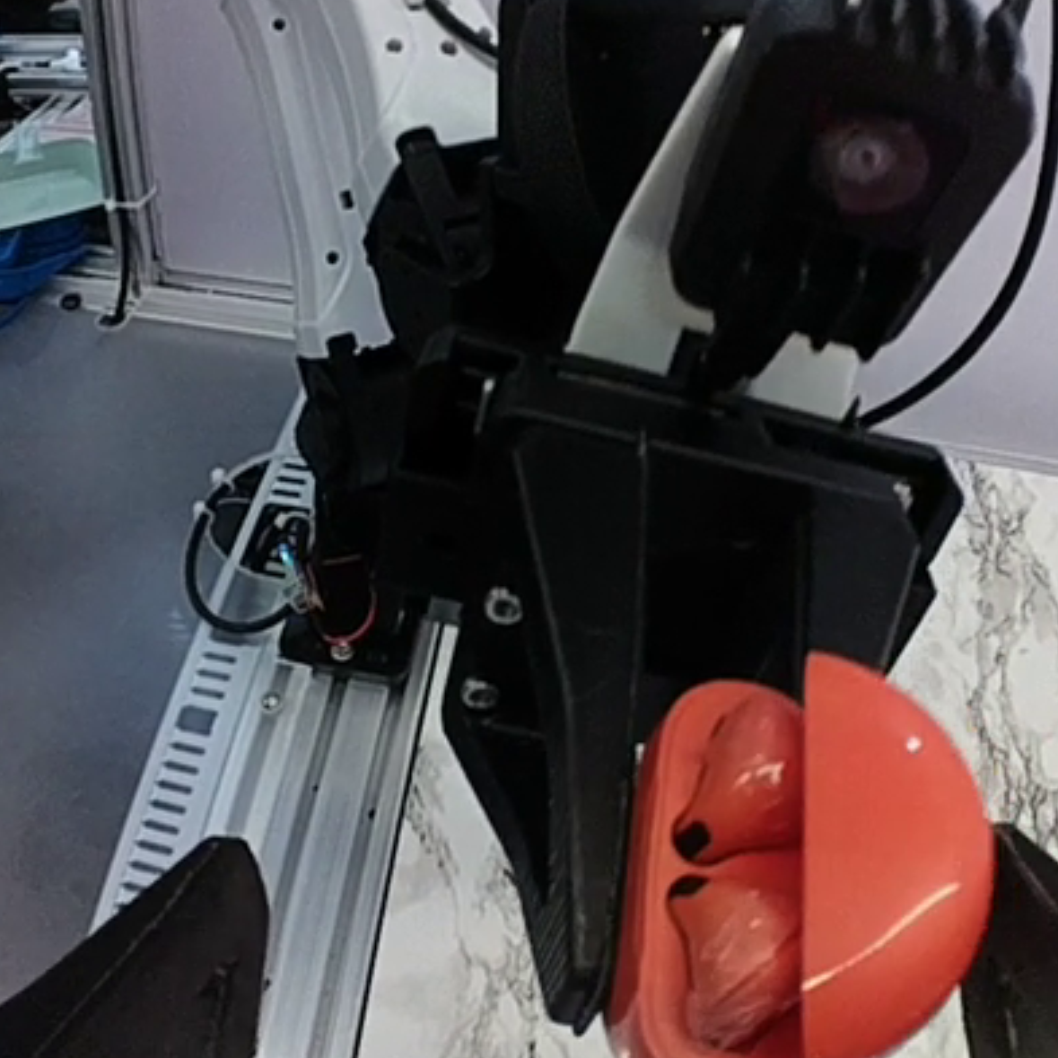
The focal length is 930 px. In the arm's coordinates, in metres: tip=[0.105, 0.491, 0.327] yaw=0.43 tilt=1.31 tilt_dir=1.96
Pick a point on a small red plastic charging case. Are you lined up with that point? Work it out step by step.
Small red plastic charging case: pixel (887, 868)
Spot straight below the gripper: (614, 894)
Offset right in the image ≈ 0.022 m
Offset up in the image ≈ -0.006 m, ignoring height (the point only appears above the landing spot because of the viewpoint)
Image right, in the arm's axes = (cos(yaw), sin(yaw)) = (cos(0.43), sin(0.43)) = (0.909, 0.417)
Image up, in the arm's axes = (-sin(yaw), cos(yaw)) = (-0.417, 0.909)
Move = offset right · image right + offset up · image up = 0.022 · (0.909, 0.417) + (-0.006) · (-0.417, 0.909) = (0.022, 0.004) m
New position = tip + move = (0.105, 0.491) + (0.022, 0.004) = (0.127, 0.495) m
Distance to move = √(0.022² + 0.004²) = 0.022 m
Lined up (within 0.02 m)? 0.022 ≥ 0.02, so no
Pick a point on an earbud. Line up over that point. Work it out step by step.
Earbud: pixel (744, 808)
Spot straight below the gripper: (614, 894)
Offset right in the image ≈ 0.011 m
Offset up in the image ≈ 0.005 m
Image right, in the arm's axes = (cos(yaw), sin(yaw)) = (cos(0.43), sin(0.43)) = (0.909, 0.417)
Image up, in the arm's axes = (-sin(yaw), cos(yaw)) = (-0.417, 0.909)
Move = offset right · image right + offset up · image up = 0.011 · (0.909, 0.417) + 0.005 · (-0.417, 0.909) = (0.008, 0.009) m
New position = tip + move = (0.105, 0.491) + (0.008, 0.009) = (0.113, 0.500) m
Distance to move = √(0.008² + 0.009²) = 0.012 m
Already lined up (within 0.02 m)? 0.012 < 0.02, so yes
